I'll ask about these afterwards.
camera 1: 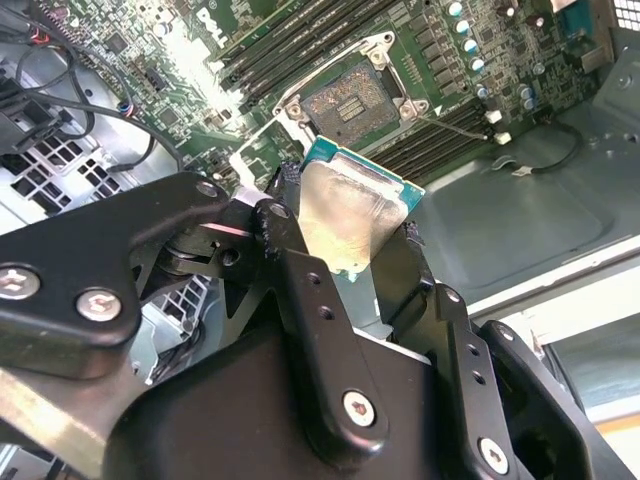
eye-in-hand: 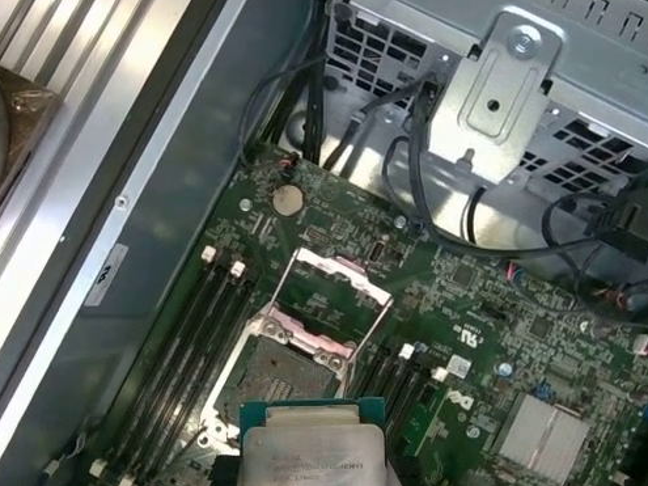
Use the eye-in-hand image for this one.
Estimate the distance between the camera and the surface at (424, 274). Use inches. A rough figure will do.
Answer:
13 inches
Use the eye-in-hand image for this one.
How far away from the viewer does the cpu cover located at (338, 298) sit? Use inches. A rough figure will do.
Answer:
13 inches
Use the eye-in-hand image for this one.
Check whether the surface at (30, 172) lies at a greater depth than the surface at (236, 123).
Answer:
Yes
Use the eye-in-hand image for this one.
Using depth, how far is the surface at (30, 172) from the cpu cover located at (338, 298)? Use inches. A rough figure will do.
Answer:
9 inches
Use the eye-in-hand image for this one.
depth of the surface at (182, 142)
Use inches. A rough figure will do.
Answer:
8 inches
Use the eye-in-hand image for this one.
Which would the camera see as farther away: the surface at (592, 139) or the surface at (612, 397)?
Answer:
The surface at (612, 397)
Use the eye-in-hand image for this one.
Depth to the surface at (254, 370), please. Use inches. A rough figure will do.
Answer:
13 inches
